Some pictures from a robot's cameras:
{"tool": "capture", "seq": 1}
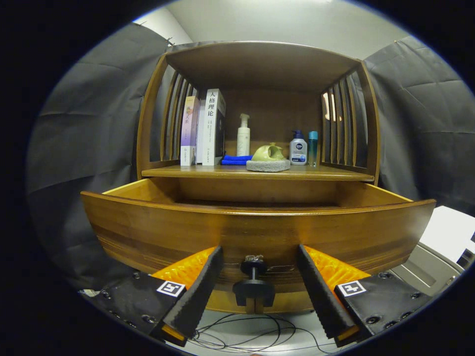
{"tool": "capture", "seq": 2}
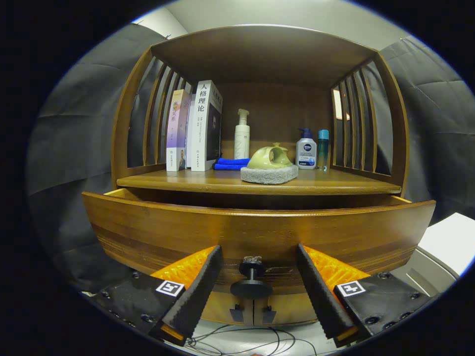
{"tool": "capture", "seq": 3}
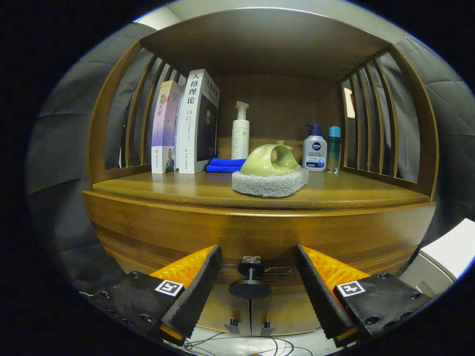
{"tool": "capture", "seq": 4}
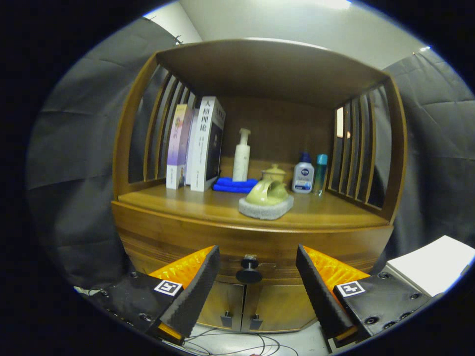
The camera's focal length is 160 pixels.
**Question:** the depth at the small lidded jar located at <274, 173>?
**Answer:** 45.1 cm

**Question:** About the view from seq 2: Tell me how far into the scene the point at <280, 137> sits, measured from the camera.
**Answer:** 51.8 cm

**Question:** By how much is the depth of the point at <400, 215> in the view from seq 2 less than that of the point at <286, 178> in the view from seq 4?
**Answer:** 42.8 cm

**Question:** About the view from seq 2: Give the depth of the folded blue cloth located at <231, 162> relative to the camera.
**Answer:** 39.5 cm

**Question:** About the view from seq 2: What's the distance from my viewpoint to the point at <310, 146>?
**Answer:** 41.8 cm

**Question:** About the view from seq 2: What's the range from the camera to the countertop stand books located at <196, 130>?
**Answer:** 35.8 cm

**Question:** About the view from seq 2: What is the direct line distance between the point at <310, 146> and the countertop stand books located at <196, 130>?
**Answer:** 30.9 cm

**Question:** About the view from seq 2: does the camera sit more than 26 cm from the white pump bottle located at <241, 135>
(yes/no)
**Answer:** yes

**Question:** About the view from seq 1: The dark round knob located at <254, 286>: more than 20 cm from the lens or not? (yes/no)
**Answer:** no

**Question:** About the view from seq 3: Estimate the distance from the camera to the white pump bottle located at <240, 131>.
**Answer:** 37.2 cm

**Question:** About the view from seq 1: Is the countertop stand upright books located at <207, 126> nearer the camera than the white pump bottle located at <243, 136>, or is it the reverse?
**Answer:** the countertop stand upright books

